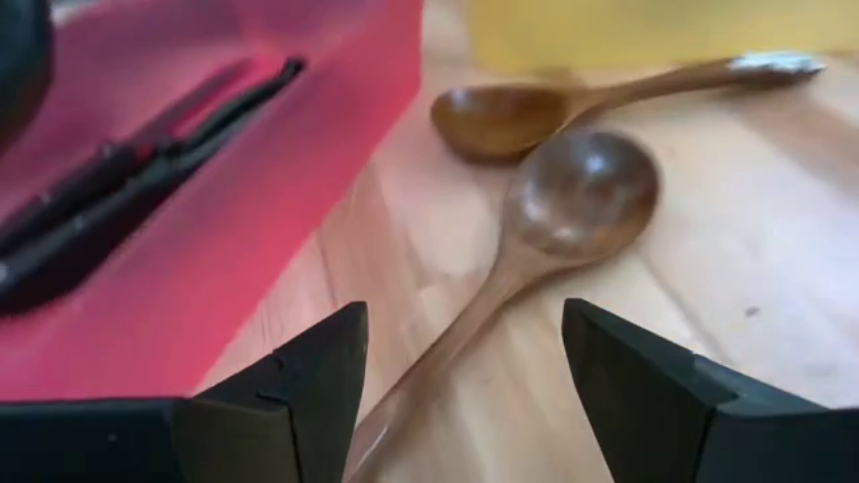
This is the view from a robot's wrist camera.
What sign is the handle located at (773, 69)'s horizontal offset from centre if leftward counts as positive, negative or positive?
negative
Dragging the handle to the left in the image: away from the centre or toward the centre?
toward the centre
